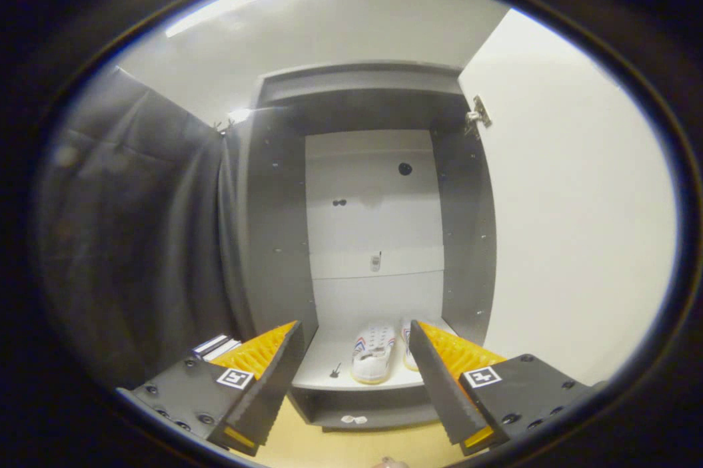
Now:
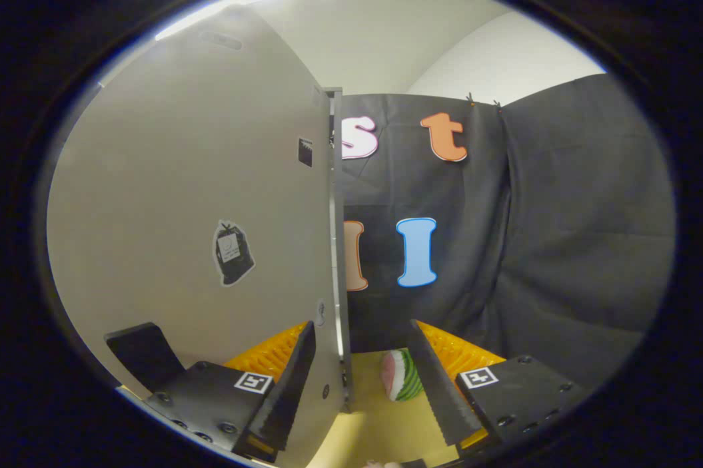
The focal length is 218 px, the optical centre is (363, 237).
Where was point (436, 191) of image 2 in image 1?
hidden
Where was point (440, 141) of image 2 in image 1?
hidden
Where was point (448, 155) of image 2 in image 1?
hidden
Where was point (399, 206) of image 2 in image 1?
hidden
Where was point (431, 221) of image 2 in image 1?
hidden
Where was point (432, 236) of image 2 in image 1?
hidden
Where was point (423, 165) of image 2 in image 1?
hidden
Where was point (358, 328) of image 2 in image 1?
hidden
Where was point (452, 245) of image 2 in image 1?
hidden
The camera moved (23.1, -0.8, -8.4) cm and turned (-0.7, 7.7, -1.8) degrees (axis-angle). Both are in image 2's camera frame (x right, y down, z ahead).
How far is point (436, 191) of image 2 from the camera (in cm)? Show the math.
Match in image 1: hidden, so can't triangulate
Depth by eye: about 87.9 cm
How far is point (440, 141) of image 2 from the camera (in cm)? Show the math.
Match in image 1: hidden, so can't triangulate
Depth by eye: about 85.6 cm
